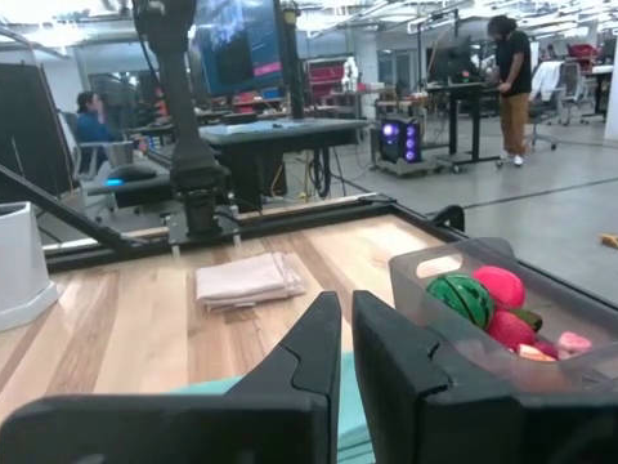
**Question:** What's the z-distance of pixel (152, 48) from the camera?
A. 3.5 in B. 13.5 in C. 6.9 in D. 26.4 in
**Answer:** D

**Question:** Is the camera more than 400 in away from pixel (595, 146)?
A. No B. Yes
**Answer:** A

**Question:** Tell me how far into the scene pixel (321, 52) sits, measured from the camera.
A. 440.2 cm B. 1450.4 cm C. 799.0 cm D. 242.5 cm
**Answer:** A

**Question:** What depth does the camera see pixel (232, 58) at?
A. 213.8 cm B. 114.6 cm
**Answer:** B

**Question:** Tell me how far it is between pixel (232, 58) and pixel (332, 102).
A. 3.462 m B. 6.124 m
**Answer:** A

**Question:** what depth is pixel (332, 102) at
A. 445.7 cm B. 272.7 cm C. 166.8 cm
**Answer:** A

